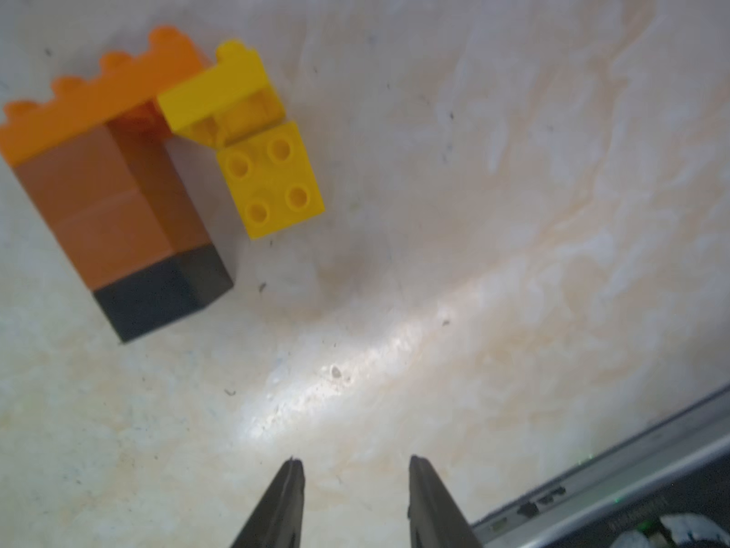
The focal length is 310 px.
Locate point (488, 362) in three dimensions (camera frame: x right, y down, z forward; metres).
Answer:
(0.059, 0.040, 0.146)

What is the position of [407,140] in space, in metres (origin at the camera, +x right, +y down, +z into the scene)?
(0.016, -0.048, 0.122)

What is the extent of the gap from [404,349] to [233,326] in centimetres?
7.7

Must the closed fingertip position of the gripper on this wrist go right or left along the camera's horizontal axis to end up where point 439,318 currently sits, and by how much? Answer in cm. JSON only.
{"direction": "right", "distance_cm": 3.5}

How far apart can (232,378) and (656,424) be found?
21.8 centimetres

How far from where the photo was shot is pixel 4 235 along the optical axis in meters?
0.119

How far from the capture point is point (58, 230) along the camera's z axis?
91 mm

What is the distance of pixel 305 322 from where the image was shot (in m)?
0.135

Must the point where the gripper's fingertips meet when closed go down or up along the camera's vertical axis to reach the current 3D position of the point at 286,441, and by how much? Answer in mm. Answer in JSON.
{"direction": "down", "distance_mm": 22}

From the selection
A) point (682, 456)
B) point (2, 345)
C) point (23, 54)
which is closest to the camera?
point (23, 54)

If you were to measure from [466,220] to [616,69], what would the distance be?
0.074 m

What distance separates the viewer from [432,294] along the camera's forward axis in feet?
0.449

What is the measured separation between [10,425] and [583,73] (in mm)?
284

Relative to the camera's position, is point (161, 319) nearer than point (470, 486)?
Yes

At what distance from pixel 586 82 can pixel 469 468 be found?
6.70 inches

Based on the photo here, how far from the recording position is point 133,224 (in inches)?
3.62

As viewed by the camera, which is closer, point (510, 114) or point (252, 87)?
point (252, 87)

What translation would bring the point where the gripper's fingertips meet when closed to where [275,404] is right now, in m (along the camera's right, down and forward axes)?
(-0.041, 0.003, 0.051)

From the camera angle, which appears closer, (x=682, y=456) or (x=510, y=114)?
(x=510, y=114)

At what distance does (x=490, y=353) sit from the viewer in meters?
0.145

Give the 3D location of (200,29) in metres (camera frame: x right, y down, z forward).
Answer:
(-0.058, -0.079, 0.110)

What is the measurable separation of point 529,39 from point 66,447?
0.259 meters

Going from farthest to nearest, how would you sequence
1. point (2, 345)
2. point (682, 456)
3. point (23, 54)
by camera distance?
point (682, 456) > point (2, 345) > point (23, 54)

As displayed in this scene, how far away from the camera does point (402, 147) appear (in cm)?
12.3

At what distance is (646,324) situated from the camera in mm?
148

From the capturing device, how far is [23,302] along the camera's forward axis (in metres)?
0.125

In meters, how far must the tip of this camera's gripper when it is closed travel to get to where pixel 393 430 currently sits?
0.063
